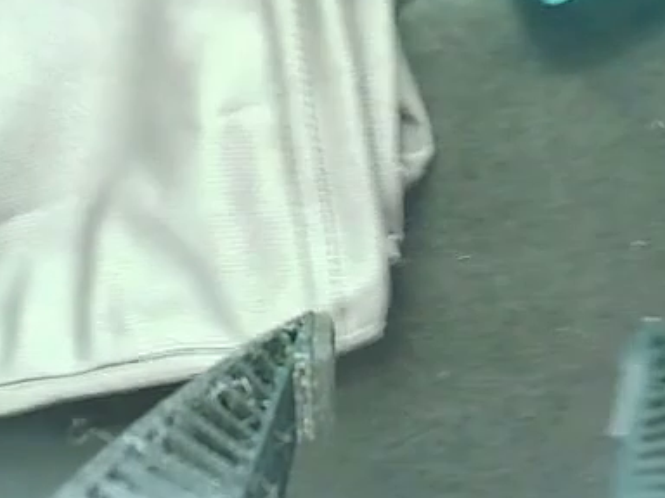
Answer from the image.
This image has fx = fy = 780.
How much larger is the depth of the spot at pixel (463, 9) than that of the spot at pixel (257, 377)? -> 82 mm.
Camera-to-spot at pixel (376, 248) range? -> 190 mm.
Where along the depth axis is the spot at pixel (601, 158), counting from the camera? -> 198 mm.
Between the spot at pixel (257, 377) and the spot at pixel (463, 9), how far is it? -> 121 mm.
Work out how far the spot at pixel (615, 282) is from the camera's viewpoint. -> 204 mm.
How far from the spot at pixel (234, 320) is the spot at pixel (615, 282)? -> 99 mm.
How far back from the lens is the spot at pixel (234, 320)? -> 197 mm.
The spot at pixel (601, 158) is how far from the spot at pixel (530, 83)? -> 26 mm.
